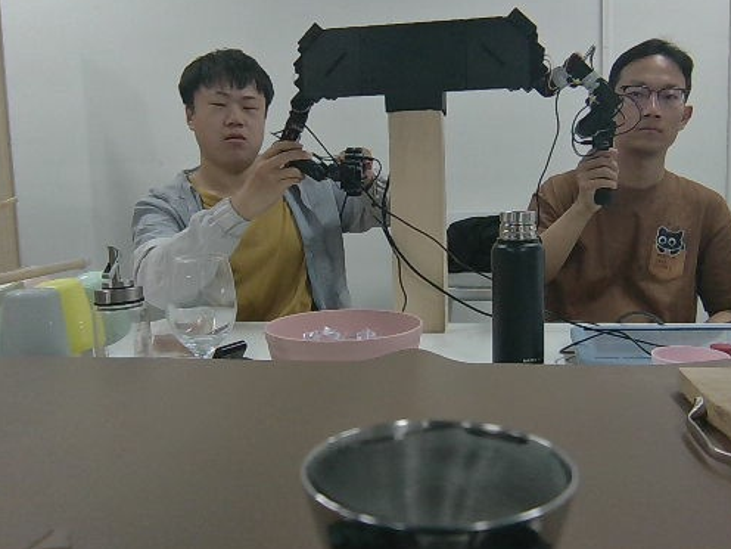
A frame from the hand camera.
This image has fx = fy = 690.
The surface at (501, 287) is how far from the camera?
It's 91.8 cm away.

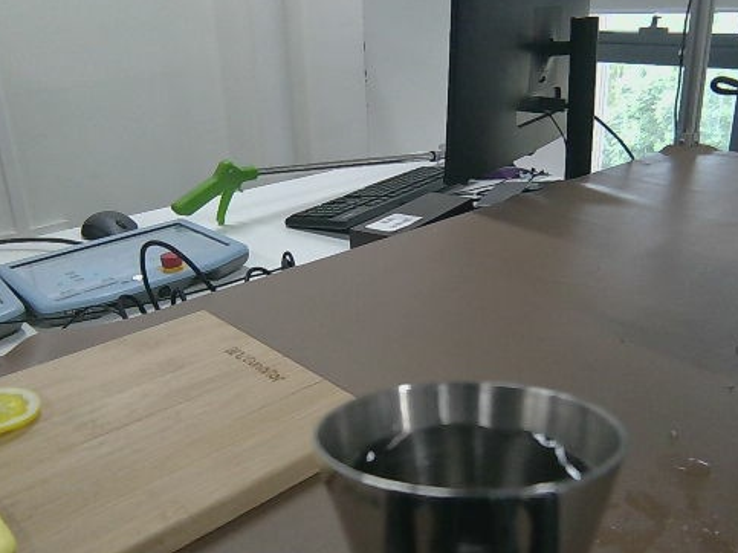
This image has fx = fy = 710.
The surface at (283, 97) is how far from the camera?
It's 261.3 cm away.

